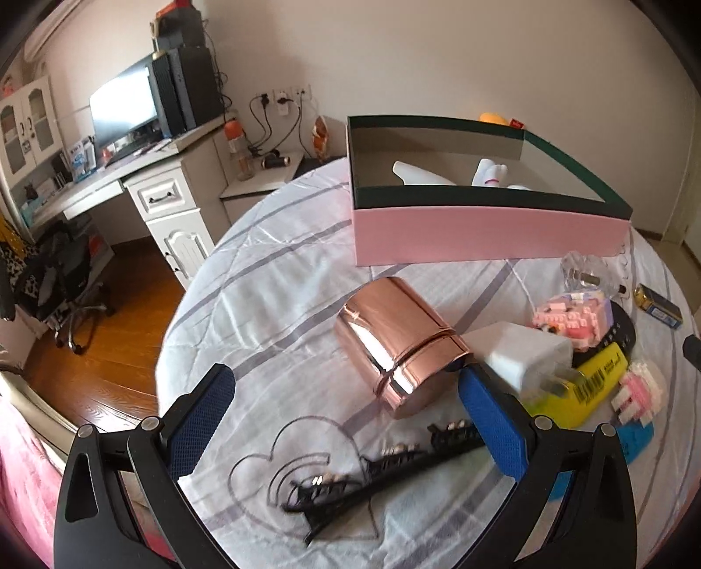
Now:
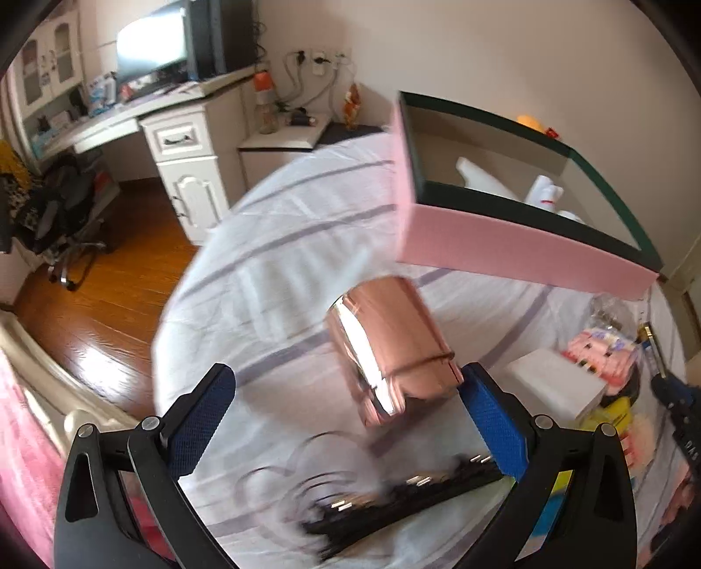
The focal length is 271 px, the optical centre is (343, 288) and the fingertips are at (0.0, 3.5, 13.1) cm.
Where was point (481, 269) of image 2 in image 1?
[436, 256]
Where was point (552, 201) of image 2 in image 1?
[497, 180]
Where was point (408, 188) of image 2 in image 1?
[351, 199]
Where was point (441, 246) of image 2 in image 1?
[391, 243]
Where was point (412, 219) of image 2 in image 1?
[356, 225]
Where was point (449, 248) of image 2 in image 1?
[399, 244]
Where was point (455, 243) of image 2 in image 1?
[404, 237]
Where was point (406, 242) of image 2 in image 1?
[358, 247]
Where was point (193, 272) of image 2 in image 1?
[183, 304]
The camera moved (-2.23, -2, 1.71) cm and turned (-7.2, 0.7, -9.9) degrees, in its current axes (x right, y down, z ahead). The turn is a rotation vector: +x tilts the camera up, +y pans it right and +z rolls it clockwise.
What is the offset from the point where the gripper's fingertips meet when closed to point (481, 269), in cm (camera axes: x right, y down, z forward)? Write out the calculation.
Same point in image 1: (436, 256)
Lens distortion: too large to triangulate
Estimated depth ≈ 15.9 cm
Right of the camera ≈ 9.0 cm
Down from the camera ≈ -1.2 cm
From the fingertips = (right, down, depth) - fingertips = (9.0, -1.2, 15.9) - (0.0, 3.5, 13.1) = (9.0, -4.7, 2.8) cm
Would closing now pinch that exact spot? no
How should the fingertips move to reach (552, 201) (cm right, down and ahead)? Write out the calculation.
Same point in image 1: (497, 180)
Lens distortion: too large to triangulate
Estimated depth ≈ 14.4 cm
Right of the camera ≈ 15.1 cm
Down from the camera ≈ -6.2 cm
From the fingertips = (right, down, depth) - fingertips = (15.1, -6.2, 14.4) - (0.0, 3.5, 13.1) = (15.1, -9.7, 1.3) cm
Would closing now pinch that exact spot? no
